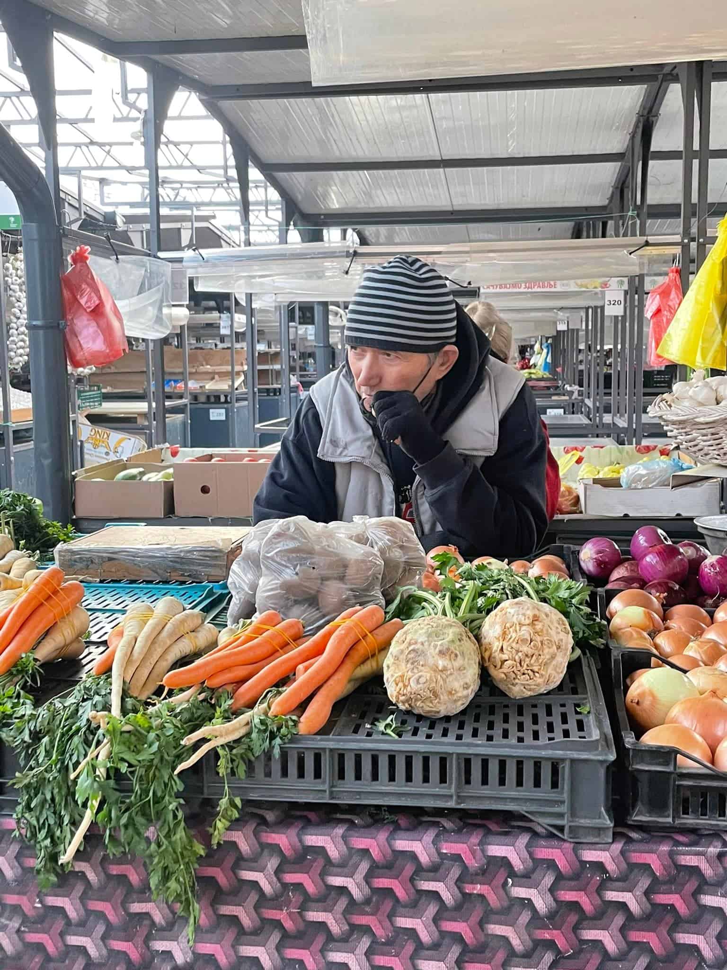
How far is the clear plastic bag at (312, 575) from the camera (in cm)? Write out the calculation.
Endpoints: (254, 603), (385, 602)
Real size ≈ 25.9 cm
Apparent size = sqrt((385 - 254)^2 + (603 - 602)^2) = 131 px
Focal length ≈ 860 px
Distance from the camera = focal length * real size / apparent size = 860 * 25.9 / 131 = 170.0 cm
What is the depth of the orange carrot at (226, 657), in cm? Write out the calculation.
Endpoints: (165, 686), (303, 628)
Real size ≈ 25.9 cm
Apparent size = sqrt((303 - 165)^2 + (686 - 628)^2) = 150 px
Distance from the camera = focal length * real size / apparent size = 860 * 25.9 / 150 = 148.5 cm
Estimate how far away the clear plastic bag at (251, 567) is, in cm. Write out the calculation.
Endpoints: (261, 522), (233, 625)
Real size ≈ 22.3 cm
Apparent size = sqrt((261 - 233)^2 + (625 - 522)^2) = 107 px
Distance from the camera = focal length * real size / apparent size = 860 * 22.3 / 107 = 179.2 cm
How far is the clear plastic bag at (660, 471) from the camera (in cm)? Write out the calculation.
Endpoints: (620, 475), (692, 468)
Real size ≈ 38.7 cm
Apparent size = sqrt((692 - 620)^2 + (475 - 468)^2) = 72 px
Distance from the camera = focal length * real size / apparent size = 860 * 38.7 / 72 = 462.2 cm
